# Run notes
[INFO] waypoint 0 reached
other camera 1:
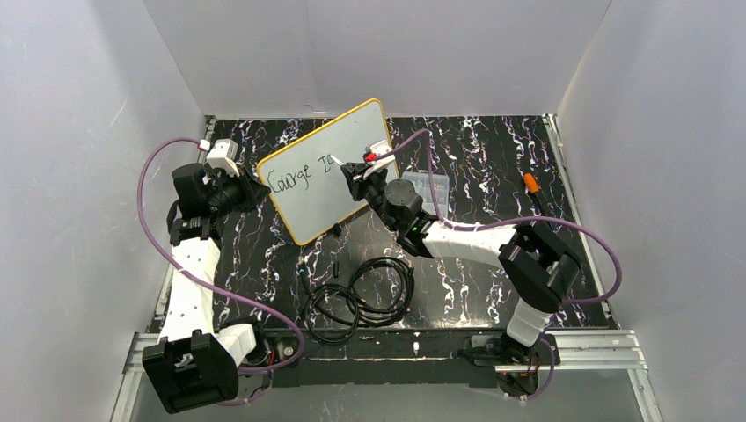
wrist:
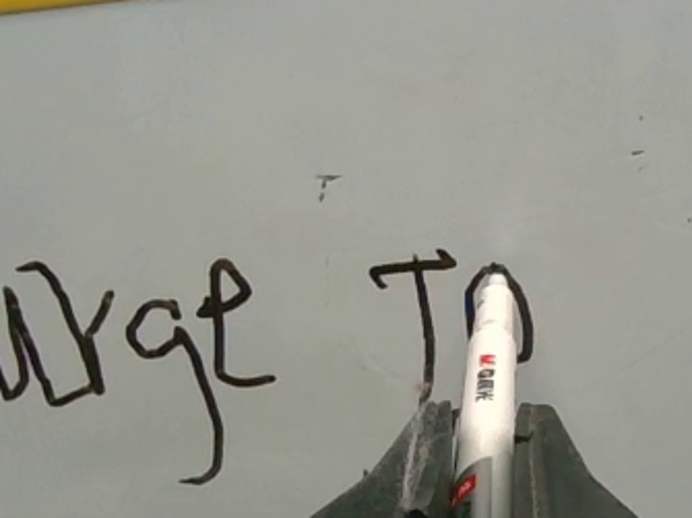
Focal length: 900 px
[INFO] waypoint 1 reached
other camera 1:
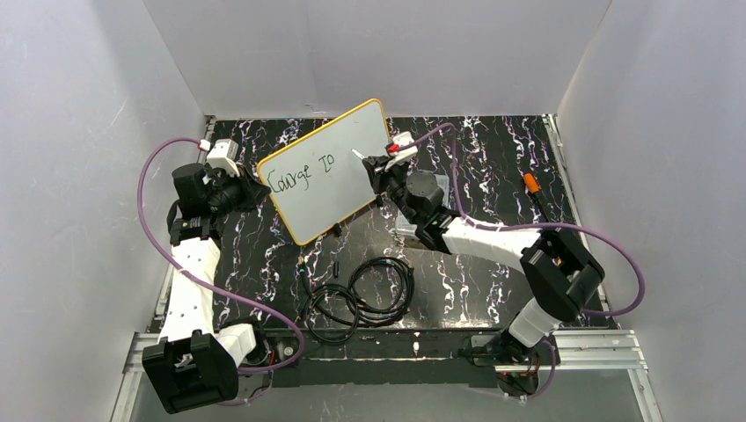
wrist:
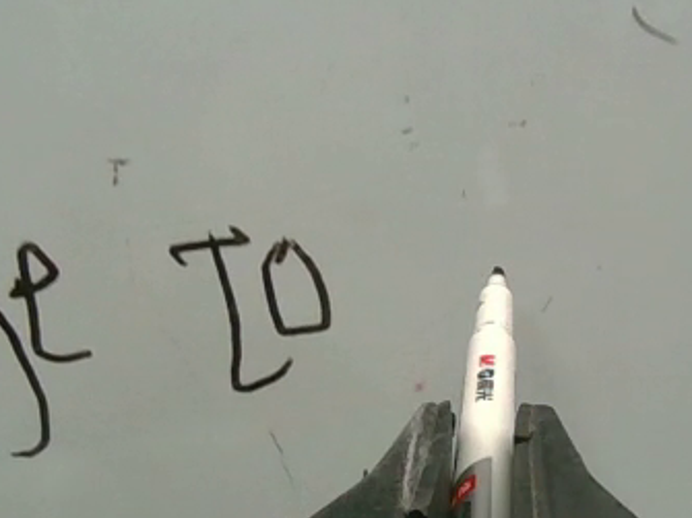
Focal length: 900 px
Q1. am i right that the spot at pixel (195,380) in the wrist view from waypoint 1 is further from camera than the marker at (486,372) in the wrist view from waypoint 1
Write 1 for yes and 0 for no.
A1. 1

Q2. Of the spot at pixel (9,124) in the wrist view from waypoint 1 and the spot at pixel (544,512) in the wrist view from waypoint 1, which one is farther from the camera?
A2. spot at pixel (9,124) in the wrist view from waypoint 1

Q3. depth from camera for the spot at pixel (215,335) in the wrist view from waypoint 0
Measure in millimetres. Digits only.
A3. 236

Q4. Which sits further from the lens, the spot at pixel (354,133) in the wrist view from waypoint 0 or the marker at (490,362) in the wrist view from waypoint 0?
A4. spot at pixel (354,133) in the wrist view from waypoint 0

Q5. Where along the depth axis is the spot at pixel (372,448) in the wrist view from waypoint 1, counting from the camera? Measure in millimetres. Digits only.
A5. 257

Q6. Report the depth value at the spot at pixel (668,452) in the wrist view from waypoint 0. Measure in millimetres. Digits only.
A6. 219

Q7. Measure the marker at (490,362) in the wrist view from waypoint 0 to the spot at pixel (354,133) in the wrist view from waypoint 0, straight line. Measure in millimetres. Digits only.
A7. 68

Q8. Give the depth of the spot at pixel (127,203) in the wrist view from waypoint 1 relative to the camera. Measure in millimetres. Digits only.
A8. 242

